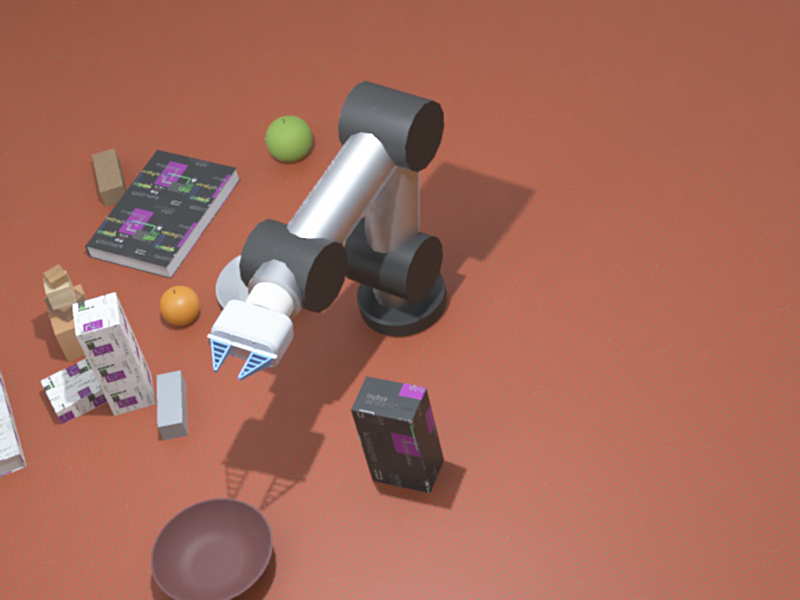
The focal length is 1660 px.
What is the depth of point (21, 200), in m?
2.960
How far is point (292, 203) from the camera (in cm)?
284.1
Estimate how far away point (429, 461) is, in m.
2.370
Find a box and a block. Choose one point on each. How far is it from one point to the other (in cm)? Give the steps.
Box: at (113, 353), depth ≈ 249.1 cm
Block: at (172, 405), depth ≈ 254.2 cm
Gap across the image ≈ 11.5 cm
Depth gap = 254.2 - 249.1 = 5.1 cm
Distance = √(gap across the image² + depth gap²) = √(11.5² + 5.1²) = 12.6 cm
